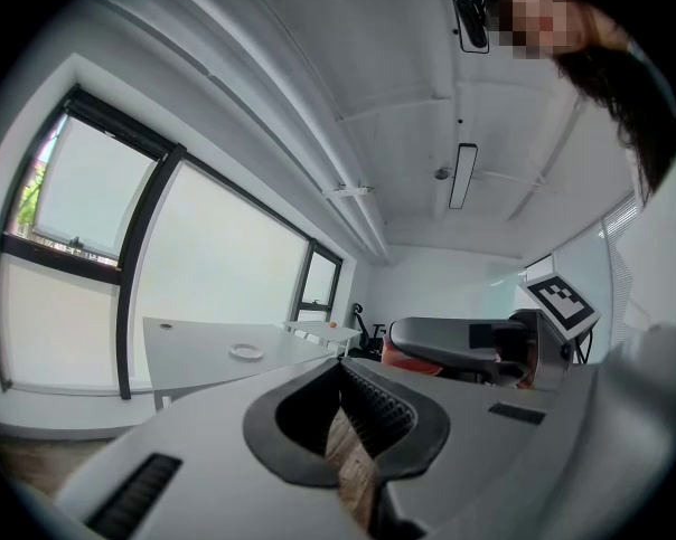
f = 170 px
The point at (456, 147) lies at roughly 1624 mm from the camera.
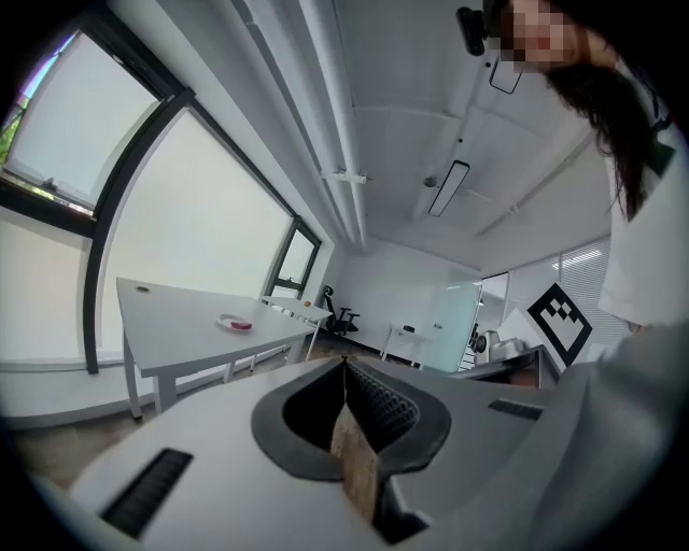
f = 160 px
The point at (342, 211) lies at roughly 2021 mm from the camera.
